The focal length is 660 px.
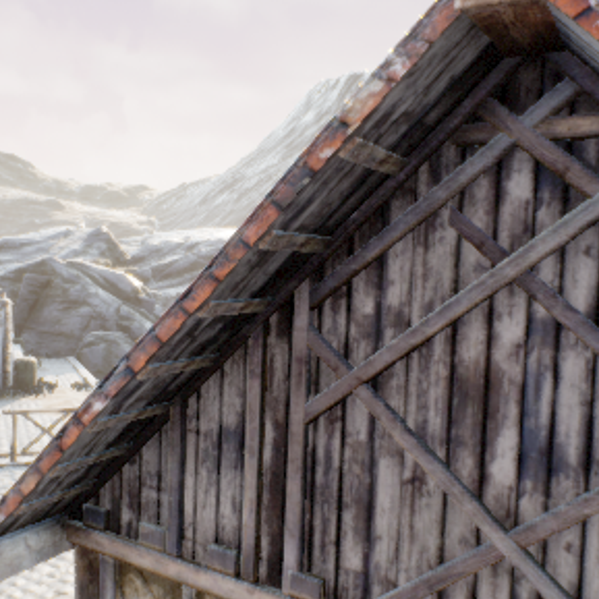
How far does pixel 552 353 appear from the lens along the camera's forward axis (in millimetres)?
2866

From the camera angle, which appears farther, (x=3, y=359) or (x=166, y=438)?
(x=3, y=359)

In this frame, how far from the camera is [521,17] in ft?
7.86

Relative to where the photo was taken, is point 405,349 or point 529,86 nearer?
point 529,86

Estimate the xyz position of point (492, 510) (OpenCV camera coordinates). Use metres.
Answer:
(0.84, 0.93, 3.00)

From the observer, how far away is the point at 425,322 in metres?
3.08

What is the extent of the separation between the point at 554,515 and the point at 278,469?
1342 millimetres

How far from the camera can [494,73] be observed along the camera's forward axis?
9.51 ft

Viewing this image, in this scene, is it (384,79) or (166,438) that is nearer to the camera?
(384,79)

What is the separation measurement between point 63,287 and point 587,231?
104 feet

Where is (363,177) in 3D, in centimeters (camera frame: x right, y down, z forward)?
(27, -54, 295)

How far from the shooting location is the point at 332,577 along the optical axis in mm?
3380

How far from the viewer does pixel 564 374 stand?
2846 mm

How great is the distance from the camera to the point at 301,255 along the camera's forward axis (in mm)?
3240

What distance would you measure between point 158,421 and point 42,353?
29.2m

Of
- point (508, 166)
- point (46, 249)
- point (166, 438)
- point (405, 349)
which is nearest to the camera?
point (508, 166)

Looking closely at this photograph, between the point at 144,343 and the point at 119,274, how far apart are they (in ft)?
106

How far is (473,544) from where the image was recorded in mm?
3044

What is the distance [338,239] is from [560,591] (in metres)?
1.80

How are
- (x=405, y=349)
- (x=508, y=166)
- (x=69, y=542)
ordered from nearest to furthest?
(x=508, y=166), (x=405, y=349), (x=69, y=542)

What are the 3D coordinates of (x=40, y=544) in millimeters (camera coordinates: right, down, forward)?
(-1627, 1529, 4039)

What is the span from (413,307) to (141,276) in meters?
38.4

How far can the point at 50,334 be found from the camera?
1223 inches
